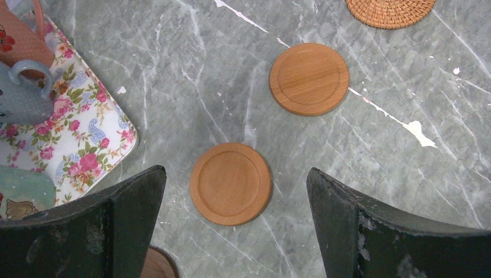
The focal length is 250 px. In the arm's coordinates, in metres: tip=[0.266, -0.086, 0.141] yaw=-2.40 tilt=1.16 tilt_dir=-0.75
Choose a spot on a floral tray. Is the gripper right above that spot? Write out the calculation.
Floral tray: at (72, 147)
Where the gripper would land: (260, 187)
Gap right in the picture: about -0.243 m
Gap up in the picture: about 0.052 m
Picture right, in the arm's axes = (cos(yaw), sin(yaw)) = (cos(-2.40), sin(-2.40)) = (-0.737, -0.675)
Picture up, in the arm's axes = (-sin(yaw), cos(yaw)) = (0.675, -0.737)
Move = gap right * picture right + gap up * picture up = -0.243 * (-0.737, -0.675) + 0.052 * (0.675, -0.737) = (0.214, 0.126) m
Goal = tip + move = (0.266, -0.086) + (0.214, 0.126) = (0.480, 0.040) m
Distance to move = sqrt(0.214^2 + 0.126^2) = 0.248 m
Lined up (within 0.02 m)? 0.248 >= 0.02, so no
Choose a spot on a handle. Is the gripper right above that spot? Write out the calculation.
Handle: at (24, 65)
Where the gripper would land: (260, 187)
Gap right in the picture: about -0.251 m
Gap up in the picture: about 0.128 m
Picture right, in the arm's axes = (cos(yaw), sin(yaw)) = (cos(-2.40), sin(-2.40)) = (-0.737, -0.675)
Picture up, in the arm's axes = (-sin(yaw), cos(yaw)) = (0.675, -0.737)
Move = gap right * picture right + gap up * picture up = -0.251 * (-0.737, -0.675) + 0.128 * (0.675, -0.737) = (0.271, 0.075) m
Goal = tip + move = (0.266, -0.086) + (0.271, 0.075) = (0.537, -0.011) m
Distance to move = sqrt(0.271^2 + 0.075^2) = 0.281 m
Lined up (within 0.02 m)? 0.281 >= 0.02, so no
